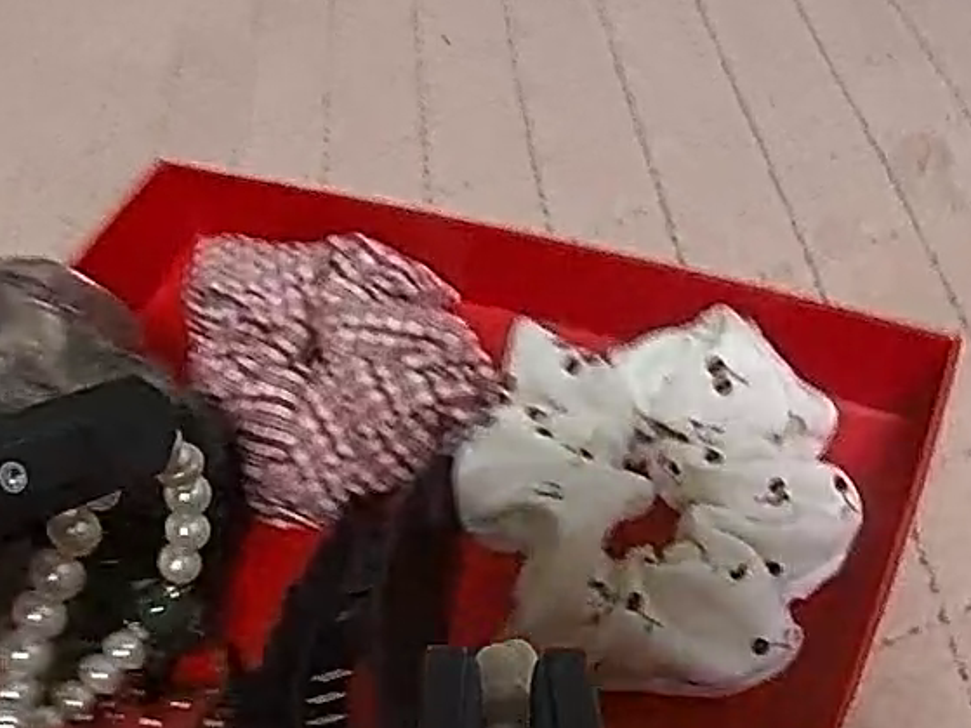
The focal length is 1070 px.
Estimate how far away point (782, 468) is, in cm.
21.1
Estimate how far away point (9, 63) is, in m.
0.466
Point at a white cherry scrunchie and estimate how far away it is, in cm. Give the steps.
Pixel: (700, 419)
Edges: (461, 518), (856, 490)
Span in the image = √((856 - 461)² + (518 - 490)²) = 396 px
True span ≈ 8.2 cm
Distance from the camera = focal length · true span / span in the image = 1070 · 8.2 / 396 = 22.2 cm
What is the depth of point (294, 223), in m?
0.298
